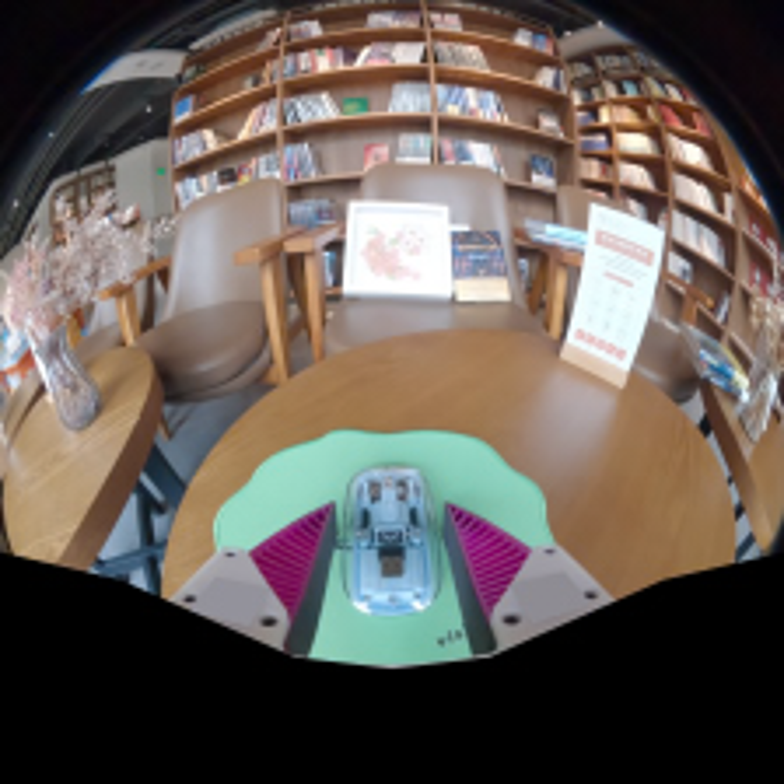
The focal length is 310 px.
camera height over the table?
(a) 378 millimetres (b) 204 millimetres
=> b
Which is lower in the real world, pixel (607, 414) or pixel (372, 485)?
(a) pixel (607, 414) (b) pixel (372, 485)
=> a
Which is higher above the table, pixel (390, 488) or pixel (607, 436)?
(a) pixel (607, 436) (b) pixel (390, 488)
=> b
